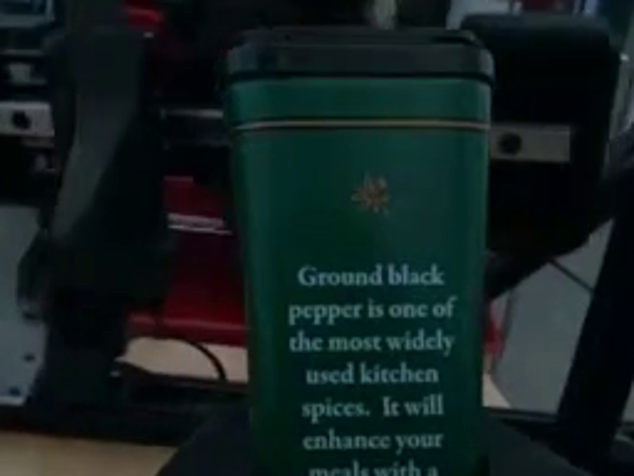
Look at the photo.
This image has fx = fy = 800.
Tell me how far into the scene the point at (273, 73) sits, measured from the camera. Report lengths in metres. roughly 0.085 m
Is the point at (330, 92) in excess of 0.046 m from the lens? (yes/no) yes
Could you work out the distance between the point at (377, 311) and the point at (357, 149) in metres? roughly 0.017 m
